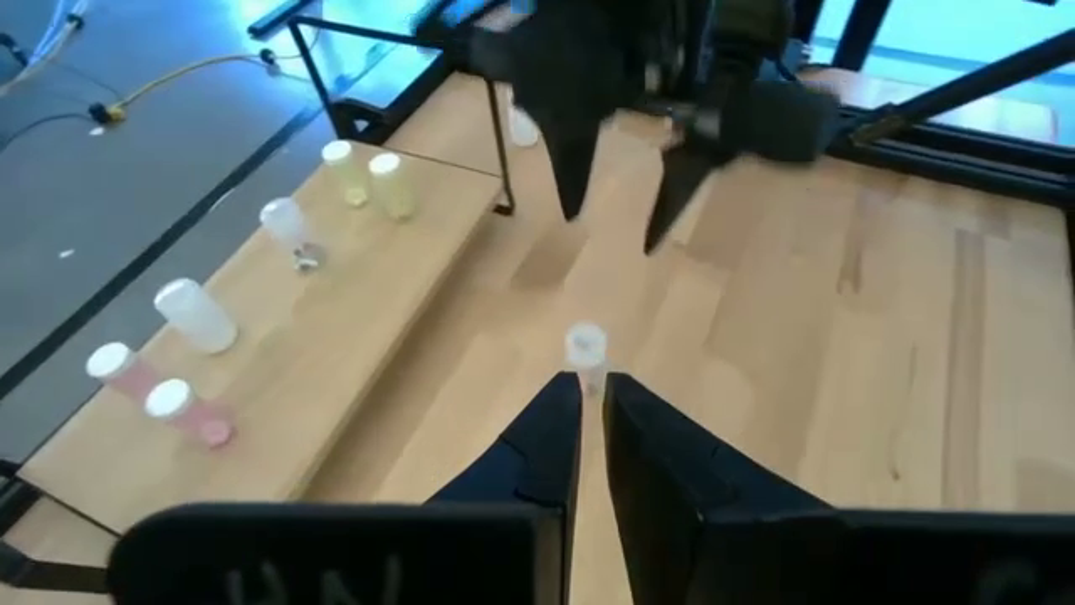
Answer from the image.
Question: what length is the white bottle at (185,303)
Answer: I'd say 6.4 cm.

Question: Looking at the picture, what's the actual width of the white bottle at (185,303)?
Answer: roughly 3.2 cm

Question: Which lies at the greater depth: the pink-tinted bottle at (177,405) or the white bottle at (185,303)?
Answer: The white bottle is further away.

